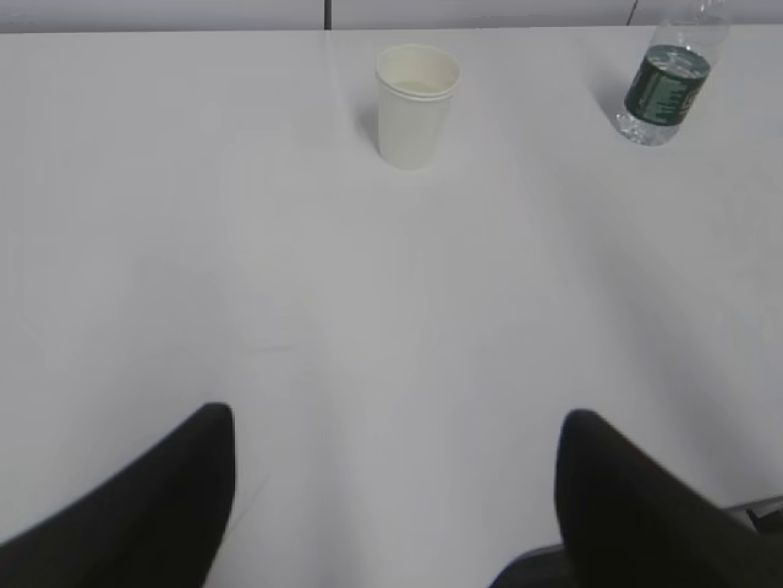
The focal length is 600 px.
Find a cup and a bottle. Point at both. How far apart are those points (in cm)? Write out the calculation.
Cup: pixel (416, 103), depth ≈ 46.9 cm
Bottle: pixel (663, 90), depth ≈ 55.0 cm
Offset in the image plane ≈ 23.0 cm
Depth offset = 55.0 − 46.9 = 8.1 cm
Total distance = √(offset in the image plane² + depth offset²) = √(23.0² + 8.1²) = 24.4 cm
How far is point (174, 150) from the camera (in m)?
0.53
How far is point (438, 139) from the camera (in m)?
0.52
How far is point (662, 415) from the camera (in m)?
0.40
